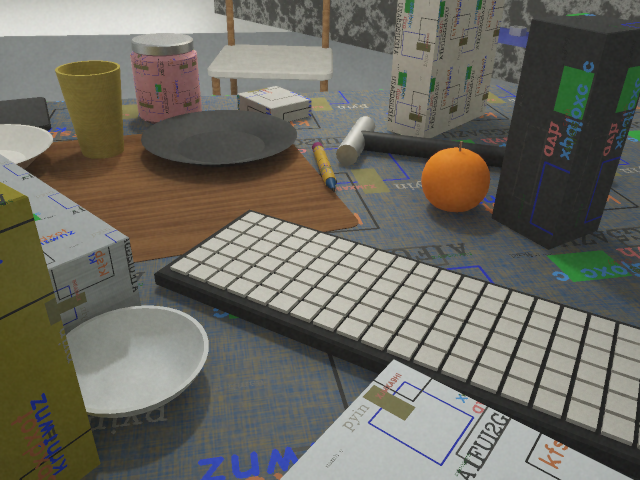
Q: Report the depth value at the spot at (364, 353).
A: About 37.6 centimetres.
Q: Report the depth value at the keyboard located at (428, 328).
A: About 39.9 centimetres.
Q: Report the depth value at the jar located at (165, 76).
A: About 75.1 centimetres.
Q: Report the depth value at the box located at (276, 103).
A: About 80.0 centimetres.
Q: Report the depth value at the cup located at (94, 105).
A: About 64.3 centimetres.
